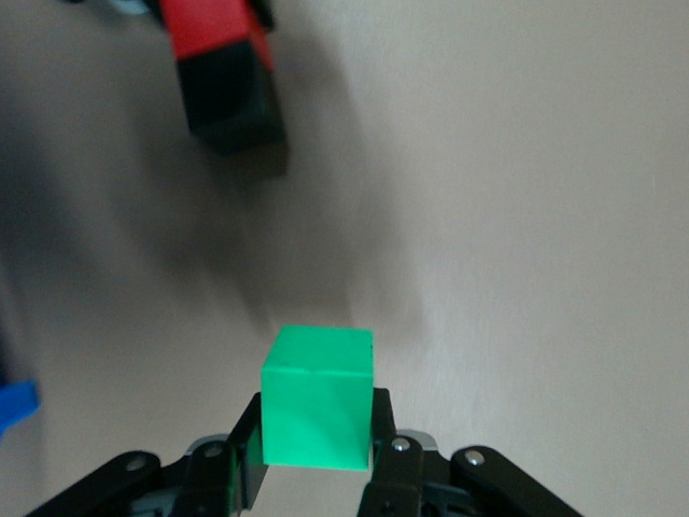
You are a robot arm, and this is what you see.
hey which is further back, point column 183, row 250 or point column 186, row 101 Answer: Point column 183, row 250
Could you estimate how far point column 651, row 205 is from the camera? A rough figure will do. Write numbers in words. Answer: Twenty centimetres
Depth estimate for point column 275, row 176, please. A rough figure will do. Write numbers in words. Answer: Twenty-one centimetres
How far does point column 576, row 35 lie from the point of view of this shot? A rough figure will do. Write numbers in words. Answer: Twenty centimetres
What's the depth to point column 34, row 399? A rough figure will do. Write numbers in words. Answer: Twenty-two centimetres
